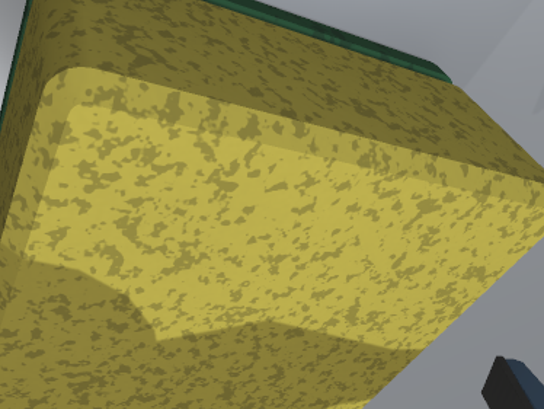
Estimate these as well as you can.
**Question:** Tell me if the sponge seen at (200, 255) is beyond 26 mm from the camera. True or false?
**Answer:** true

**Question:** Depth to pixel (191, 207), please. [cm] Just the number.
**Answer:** 5.3

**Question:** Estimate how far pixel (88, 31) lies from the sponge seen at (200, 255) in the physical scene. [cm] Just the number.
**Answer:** 2.4

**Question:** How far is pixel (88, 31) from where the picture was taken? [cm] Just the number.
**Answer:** 4.6

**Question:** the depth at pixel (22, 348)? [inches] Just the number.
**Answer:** 2.3

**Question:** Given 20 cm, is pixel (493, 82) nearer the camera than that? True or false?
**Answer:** true

